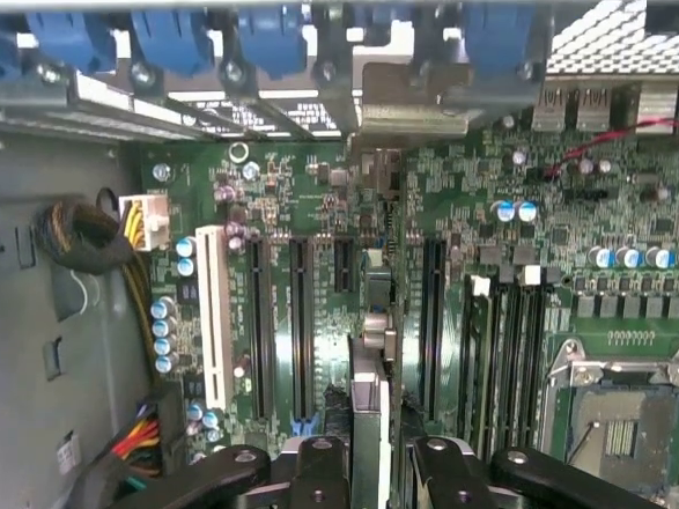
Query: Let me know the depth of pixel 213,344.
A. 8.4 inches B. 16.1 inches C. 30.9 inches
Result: A.
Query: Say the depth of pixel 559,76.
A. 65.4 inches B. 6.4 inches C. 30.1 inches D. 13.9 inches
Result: B.
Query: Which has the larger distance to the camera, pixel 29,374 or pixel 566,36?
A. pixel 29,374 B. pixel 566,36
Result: A.
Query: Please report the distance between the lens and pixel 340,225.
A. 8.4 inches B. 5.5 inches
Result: A.
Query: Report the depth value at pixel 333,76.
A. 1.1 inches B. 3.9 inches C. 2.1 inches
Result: B.
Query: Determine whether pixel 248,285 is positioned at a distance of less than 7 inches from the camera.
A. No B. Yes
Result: A.
